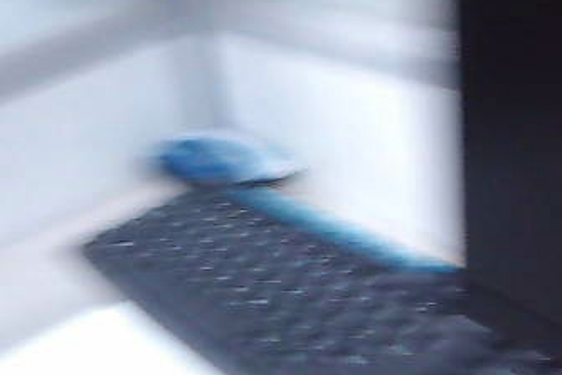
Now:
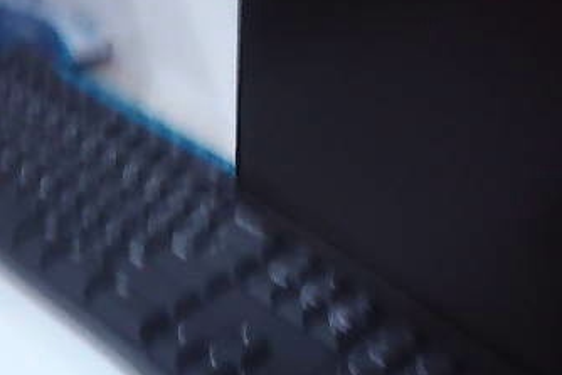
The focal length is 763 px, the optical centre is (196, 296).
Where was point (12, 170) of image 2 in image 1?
[228, 289]
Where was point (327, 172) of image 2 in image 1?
out of view
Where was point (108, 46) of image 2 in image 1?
[299, 170]
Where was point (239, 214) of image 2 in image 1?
[455, 313]
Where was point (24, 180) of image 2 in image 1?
[239, 299]
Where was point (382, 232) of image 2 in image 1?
out of view
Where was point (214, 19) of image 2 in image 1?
[403, 133]
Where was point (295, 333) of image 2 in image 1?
out of view
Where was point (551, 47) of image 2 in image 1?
out of view
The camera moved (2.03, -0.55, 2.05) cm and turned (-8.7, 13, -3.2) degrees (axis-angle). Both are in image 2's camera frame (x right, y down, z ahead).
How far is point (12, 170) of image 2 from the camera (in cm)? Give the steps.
Match in image 1: (228, 289)
Lens distortion: small
With the camera's turn undone = (228, 289) rotated by (8.7, -13, 3.2) degrees = (56, 167)
Disparity in x = 56 - 12 = 44 px
Pixels from centre = 56 - 196 = -140 px
Depth = (focal length * move right - pixels from centre * move ahead) / disparity = (763 * 2.03 - (-140) * 2.05) / 44 = (1548.89 - (-287)) / 44 = 1835.89 / 44 = 41.7 cm
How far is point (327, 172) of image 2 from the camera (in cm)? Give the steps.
Match in image 1: out of view, so can't triangulate
Depth by eye: about 25.0 cm
